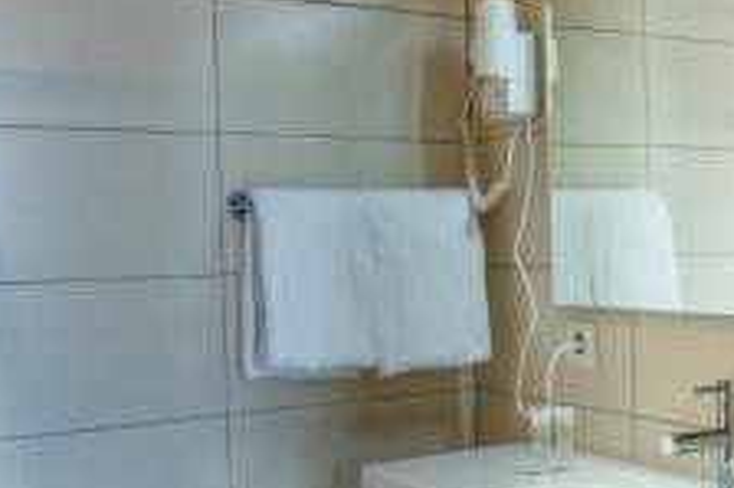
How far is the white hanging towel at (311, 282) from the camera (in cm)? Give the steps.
Edge pixels: (301, 187), (301, 378)
Physical size ≈ 33.4 cm
Size in pixels = 378 − 187 = 191 px
Focal length ≈ 1120 px
Depth = focal length × physical size ÷ size in pixels = 1120 × 33.4 ÷ 191 = 195.9 cm
